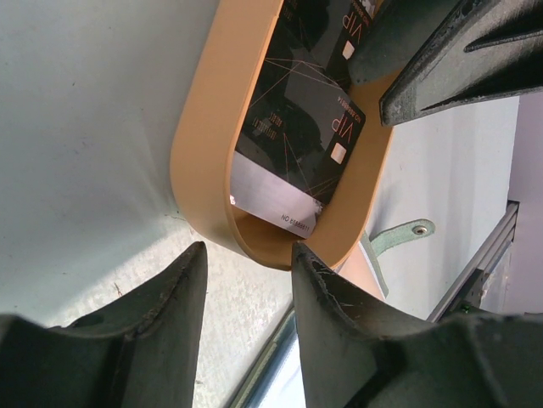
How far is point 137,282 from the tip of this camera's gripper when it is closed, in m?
0.049

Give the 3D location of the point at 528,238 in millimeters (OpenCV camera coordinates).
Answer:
(477, 64, 699)

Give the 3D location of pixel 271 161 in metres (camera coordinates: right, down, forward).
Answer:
(0.000, -0.019, 0.164)

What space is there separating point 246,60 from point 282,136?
1.90 inches

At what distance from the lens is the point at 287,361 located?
22.6 cm

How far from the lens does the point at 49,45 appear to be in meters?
0.111

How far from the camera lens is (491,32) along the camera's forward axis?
128 mm

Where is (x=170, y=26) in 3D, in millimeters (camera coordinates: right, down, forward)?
(-39, -69, 140)

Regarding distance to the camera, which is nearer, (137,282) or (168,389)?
(168,389)

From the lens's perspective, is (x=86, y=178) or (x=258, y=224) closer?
(x=86, y=178)

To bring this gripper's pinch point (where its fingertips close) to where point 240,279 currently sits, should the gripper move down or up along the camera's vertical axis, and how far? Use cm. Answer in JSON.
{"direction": "down", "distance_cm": 2.2}

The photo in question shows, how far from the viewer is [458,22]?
0.409 ft

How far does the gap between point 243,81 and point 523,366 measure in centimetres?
10.7

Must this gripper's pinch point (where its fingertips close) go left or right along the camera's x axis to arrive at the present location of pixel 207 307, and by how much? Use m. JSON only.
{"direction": "left", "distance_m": 0.023}

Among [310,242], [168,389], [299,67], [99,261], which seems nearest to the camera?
[168,389]

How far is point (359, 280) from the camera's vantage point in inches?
10.91

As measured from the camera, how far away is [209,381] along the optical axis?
0.191 metres

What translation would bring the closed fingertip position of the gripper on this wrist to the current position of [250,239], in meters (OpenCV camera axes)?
(0.000, -0.002, 0.020)

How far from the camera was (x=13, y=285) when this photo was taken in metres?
0.115

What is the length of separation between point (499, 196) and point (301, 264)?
57.7 centimetres

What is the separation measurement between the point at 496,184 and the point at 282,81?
0.513 m

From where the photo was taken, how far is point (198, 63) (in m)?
0.151

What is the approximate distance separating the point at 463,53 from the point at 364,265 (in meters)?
0.175

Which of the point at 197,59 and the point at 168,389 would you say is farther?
the point at 197,59

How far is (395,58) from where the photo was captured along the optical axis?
6.64 inches

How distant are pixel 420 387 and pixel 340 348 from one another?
22mm

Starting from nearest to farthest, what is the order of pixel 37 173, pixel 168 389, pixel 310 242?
pixel 168 389 → pixel 37 173 → pixel 310 242
